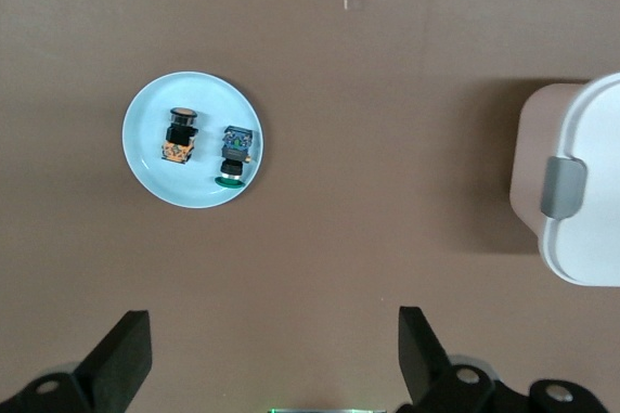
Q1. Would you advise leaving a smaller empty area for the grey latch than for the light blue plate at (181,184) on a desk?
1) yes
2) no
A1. 1

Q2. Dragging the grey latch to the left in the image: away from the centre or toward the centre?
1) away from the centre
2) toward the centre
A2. 2

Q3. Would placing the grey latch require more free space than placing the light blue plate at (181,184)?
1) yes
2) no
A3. 2

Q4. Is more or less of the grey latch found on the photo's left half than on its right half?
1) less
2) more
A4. 1

